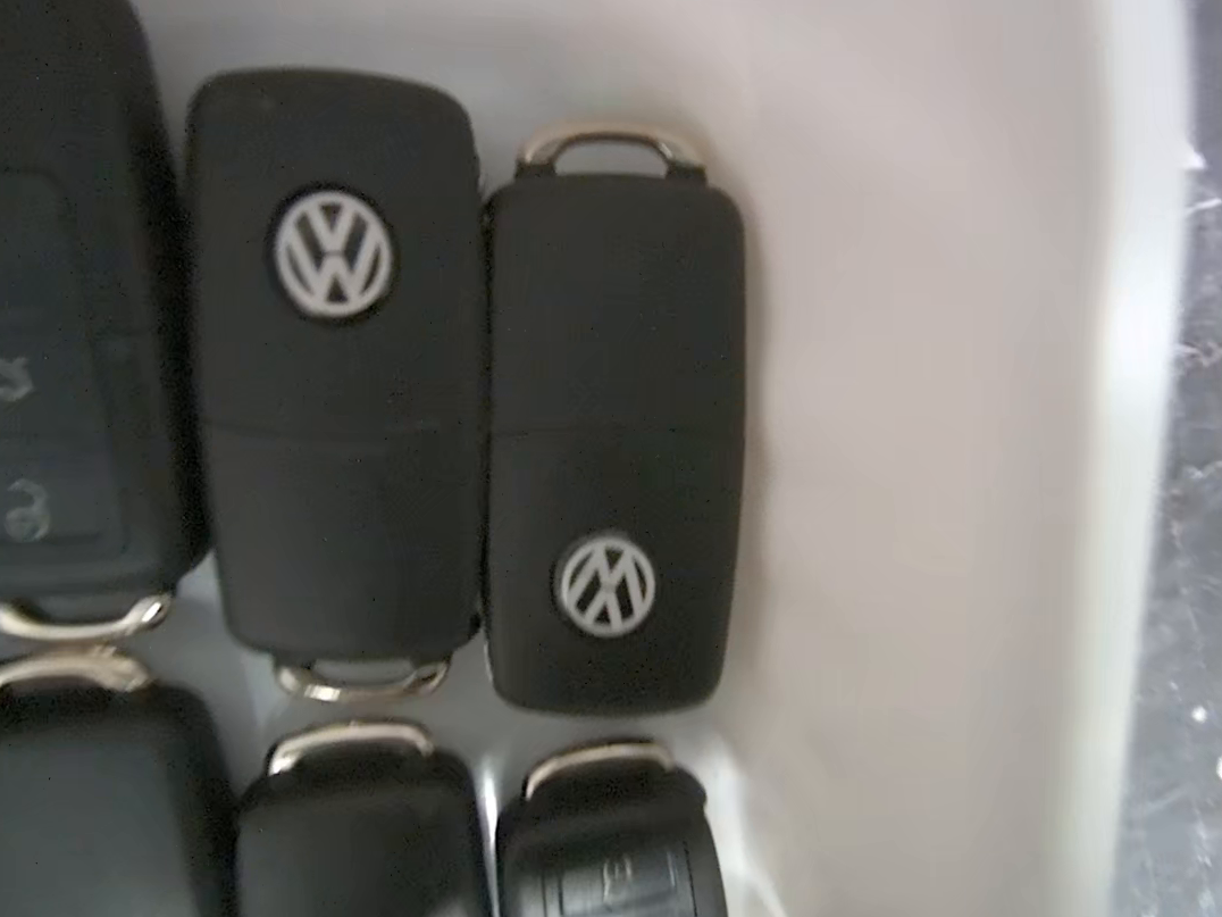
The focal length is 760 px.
**Suppose the frame were flipped horizontally; would the dark fob at x=334, y=173 then be leftward of the car key at x=607, y=850?**
No

**If the photo were read like a map with north at the top, which of the dark fob at x=334, y=173 or the car key at x=607, y=850 would be further north?**
The dark fob

**Which way should I push the dark fob at x=334, y=173 to get it closer to the car key at x=607, y=850: right or left, from the camera's view?**
Right

**Sliding a ruler held flat across the picture from its top edge downward, which of the dark fob at x=334, y=173 or the car key at x=607, y=850 does the ruler reach first?**
The dark fob

